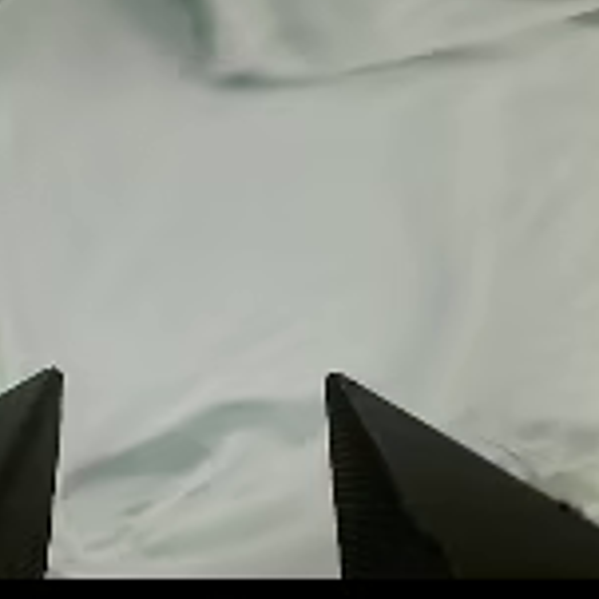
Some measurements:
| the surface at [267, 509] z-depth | 33.5 centimeters |
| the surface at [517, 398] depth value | 39.2 centimeters |
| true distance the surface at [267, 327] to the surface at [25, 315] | 7.9 centimeters |
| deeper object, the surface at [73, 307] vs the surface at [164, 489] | The surface at [164, 489] |
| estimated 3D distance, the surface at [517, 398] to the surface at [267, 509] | 11.8 centimeters |
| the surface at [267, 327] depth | 28.8 centimeters |
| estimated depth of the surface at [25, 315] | 23.5 centimeters |
